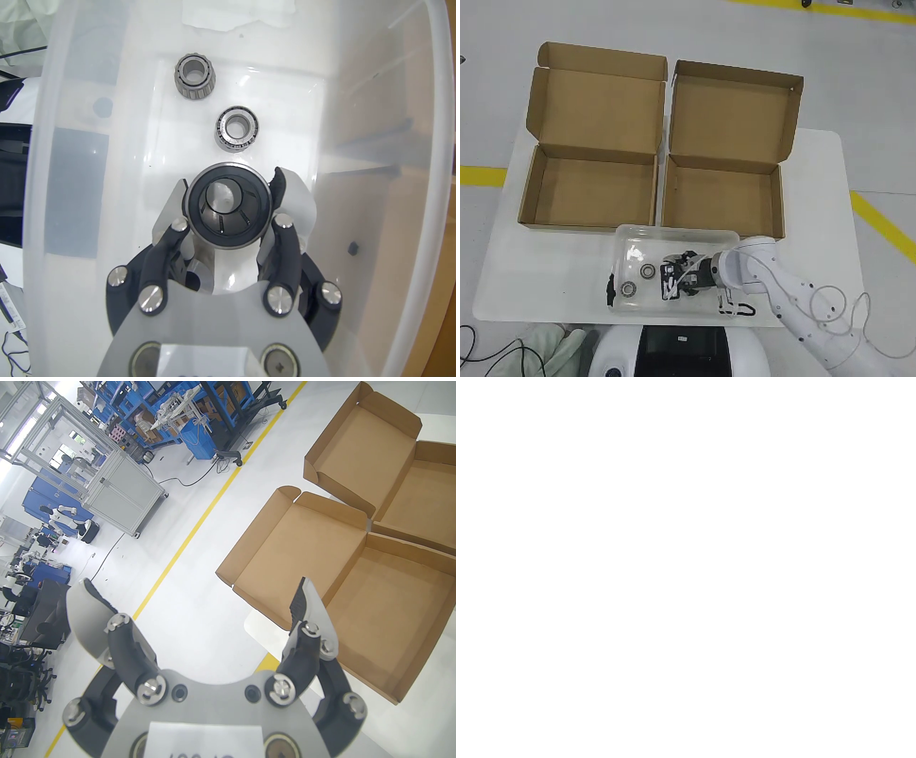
### What is the distance between the camera and pixel (152, 137)? Tell me briefly.
It's about 164 millimeters away.

### How far off is pixel (383, 70) from whoever took this picture? Tell me briefly.
102 millimeters from the camera.

### Between pixel (158, 106) and pixel (175, 212), what's the distance? Tell me briefly.
Estimated: 116 millimeters.

### How far does the camera sit from pixel (107, 176)? Tell me briefly.
About 165 millimeters from the camera.

### Depth to pixel (186, 41), please. Tell me briefly.
Maybe 160 millimeters.

